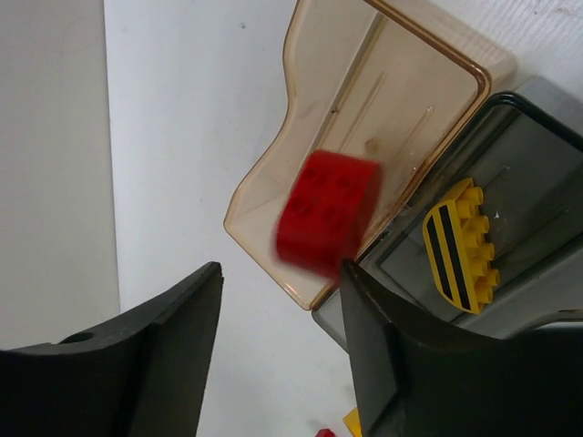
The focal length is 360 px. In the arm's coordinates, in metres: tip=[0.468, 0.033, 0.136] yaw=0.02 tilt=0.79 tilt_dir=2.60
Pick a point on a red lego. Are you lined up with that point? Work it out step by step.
Red lego: at (331, 205)
Spot straight below the gripper: (302, 253)
Offset right in the picture ≈ 0.003 m
Offset up in the picture ≈ 0.018 m
Picture right, in the arm's axes = (cos(yaw), sin(yaw)) = (cos(0.02), sin(0.02)) = (1.000, 0.020)
Picture up, in the arm's axes = (-sin(yaw), cos(yaw)) = (-0.020, 1.000)
Move = offset right · picture right + offset up · picture up = 0.003 · (1.000, 0.020) + 0.018 · (-0.020, 1.000) = (0.003, 0.018) m
New position = tip + move = (0.468, 0.033) + (0.003, 0.018) = (0.471, 0.051) m
Distance to move = √(0.003² + 0.018²) = 0.018 m
Lined up (within 0.02 m)? 0.018 < 0.02, so yes
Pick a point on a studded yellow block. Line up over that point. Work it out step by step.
Studded yellow block: at (454, 225)
Spot straight below the gripper: (302, 253)
Offset right in the picture ≈ 0.044 m
Offset up in the picture ≈ 0.003 m
Picture right, in the arm's axes = (cos(yaw), sin(yaw)) = (cos(0.02), sin(0.02)) = (1.000, 0.020)
Picture up, in the arm's axes = (-sin(yaw), cos(yaw)) = (-0.020, 1.000)
Move = offset right · picture right + offset up · picture up = 0.044 · (1.000, 0.020) + 0.003 · (-0.020, 1.000) = (0.044, 0.004) m
New position = tip + move = (0.468, 0.033) + (0.044, 0.004) = (0.512, 0.037) m
Distance to move = √(0.044² + 0.004²) = 0.044 m
Lined up before the move (within 0.02 m)? 0.044 ≥ 0.02, so no
